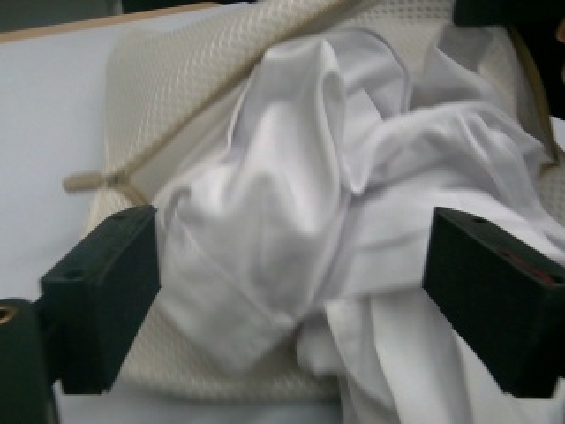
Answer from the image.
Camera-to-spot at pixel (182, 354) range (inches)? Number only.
6
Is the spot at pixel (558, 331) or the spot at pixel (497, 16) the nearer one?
spot at pixel (558, 331)
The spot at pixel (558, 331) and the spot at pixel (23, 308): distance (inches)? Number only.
3
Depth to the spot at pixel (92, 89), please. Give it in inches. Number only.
12
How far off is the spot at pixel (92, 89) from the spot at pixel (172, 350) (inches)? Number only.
10
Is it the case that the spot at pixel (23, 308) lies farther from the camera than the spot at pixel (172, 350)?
No.
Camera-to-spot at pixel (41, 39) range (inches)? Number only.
15
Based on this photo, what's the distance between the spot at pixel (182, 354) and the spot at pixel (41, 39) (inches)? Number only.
15
